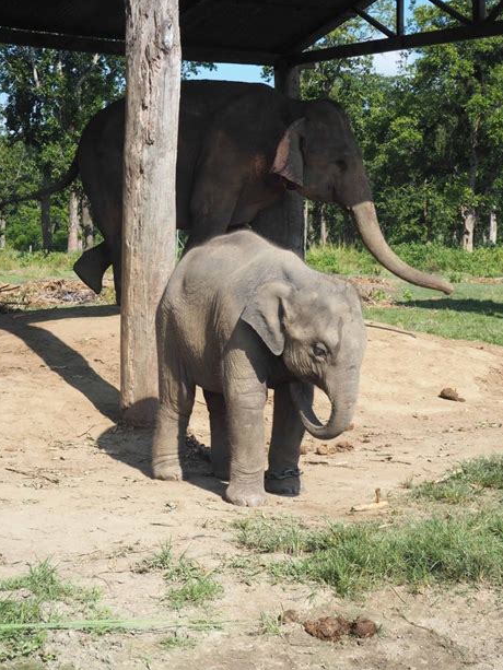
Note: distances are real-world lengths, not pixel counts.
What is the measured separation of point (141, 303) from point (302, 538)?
3.10 meters

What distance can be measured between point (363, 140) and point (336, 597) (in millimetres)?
40681

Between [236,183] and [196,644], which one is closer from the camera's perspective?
[196,644]

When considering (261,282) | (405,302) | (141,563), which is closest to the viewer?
(141,563)

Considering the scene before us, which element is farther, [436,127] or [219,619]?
[436,127]

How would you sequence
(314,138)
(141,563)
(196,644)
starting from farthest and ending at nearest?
1. (314,138)
2. (141,563)
3. (196,644)

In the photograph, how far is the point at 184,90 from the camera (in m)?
11.1

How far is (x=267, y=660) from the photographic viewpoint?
13.3 ft

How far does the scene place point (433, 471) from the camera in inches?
289

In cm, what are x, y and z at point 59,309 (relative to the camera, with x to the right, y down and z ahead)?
(-234, -31, 1224)

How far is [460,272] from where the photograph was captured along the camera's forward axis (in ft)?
85.9

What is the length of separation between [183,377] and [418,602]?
105 inches

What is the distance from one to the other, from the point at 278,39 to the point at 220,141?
3011 millimetres

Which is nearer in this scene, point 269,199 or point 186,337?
point 186,337

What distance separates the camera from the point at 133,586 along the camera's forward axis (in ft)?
15.4

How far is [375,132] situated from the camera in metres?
45.1

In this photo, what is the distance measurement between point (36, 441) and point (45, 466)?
24.8 inches

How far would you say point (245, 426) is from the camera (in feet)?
20.4

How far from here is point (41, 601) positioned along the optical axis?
436 cm

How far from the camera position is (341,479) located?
711 centimetres

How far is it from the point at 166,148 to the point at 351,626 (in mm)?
4592

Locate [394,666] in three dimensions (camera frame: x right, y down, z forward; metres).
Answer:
(0.58, 1.34, 4.07)

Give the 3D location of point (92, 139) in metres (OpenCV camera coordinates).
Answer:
(-1.77, -2.18, 11.18)
